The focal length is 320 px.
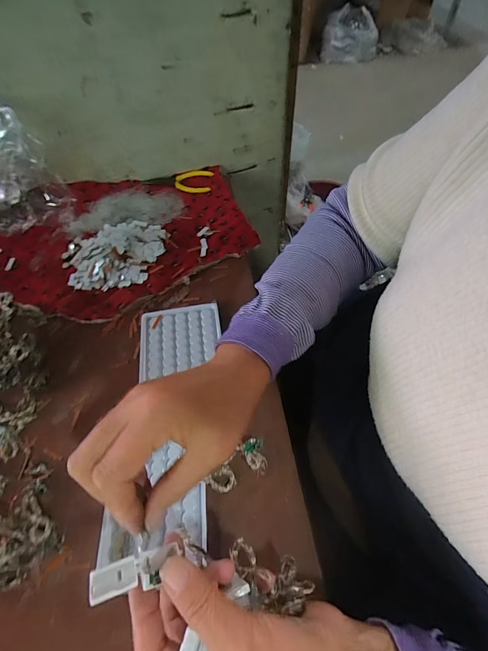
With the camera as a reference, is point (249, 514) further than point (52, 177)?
No

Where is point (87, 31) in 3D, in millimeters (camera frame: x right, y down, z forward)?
(-196, -368, 396)

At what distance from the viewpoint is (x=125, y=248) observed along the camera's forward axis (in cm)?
45.4

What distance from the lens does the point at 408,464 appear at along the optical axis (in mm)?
237

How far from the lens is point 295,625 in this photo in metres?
0.188

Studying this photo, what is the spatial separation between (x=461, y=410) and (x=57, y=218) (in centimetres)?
56.3

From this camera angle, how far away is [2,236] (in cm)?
48.3

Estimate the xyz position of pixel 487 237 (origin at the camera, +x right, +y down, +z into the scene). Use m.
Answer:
(0.150, -0.054, 0.195)

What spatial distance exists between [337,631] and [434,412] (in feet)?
0.488

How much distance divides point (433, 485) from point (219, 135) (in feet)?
1.798

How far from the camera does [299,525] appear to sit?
0.924ft

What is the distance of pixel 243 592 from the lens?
0.208 meters

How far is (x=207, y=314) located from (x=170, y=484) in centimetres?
22.3

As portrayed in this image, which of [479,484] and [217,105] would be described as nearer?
[479,484]

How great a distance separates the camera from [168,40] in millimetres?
425

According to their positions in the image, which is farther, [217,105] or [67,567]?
[217,105]

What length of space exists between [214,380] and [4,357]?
0.300m

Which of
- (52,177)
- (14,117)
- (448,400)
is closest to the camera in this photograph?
(448,400)

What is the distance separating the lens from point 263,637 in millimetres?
178

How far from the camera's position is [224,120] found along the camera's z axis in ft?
1.645

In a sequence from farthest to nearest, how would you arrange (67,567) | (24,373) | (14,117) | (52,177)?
(52,177) > (14,117) > (24,373) > (67,567)

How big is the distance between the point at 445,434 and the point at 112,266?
0.418 m

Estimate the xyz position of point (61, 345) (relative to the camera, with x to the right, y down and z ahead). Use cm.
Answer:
(-22.5, 2.4, 38.8)
